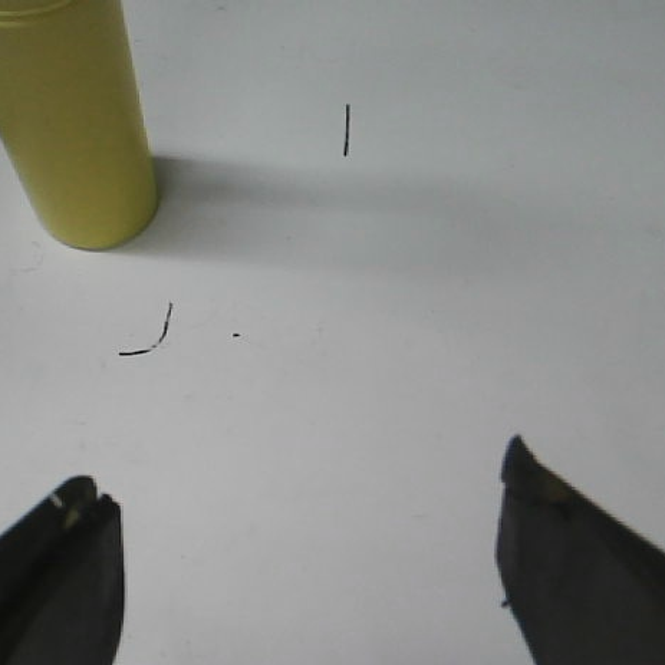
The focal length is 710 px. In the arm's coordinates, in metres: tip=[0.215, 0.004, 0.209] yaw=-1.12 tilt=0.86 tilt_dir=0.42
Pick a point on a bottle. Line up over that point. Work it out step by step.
Bottle: at (48, 63)
Where the gripper would land: (292, 637)
Offset right in the image ≈ -0.087 m
Offset up in the image ≈ 0.178 m
Image right, in the arm's axes = (cos(yaw), sin(yaw)) = (cos(-1.12), sin(-1.12)) = (0.436, -0.900)
Image up, in the arm's axes = (-sin(yaw), cos(yaw)) = (0.900, 0.436)
Move = offset right × image right + offset up × image up = -0.087 × (0.436, -0.900) + 0.178 × (0.900, 0.436) = (0.122, 0.156) m
Target = tip + move = (0.215, 0.004) + (0.122, 0.156) = (0.337, 0.160) m
Distance to move = √(0.122² + 0.156²) = 0.198 m
Lined up to begin with (within 0.02 m)? 0.198 ≥ 0.02, so no
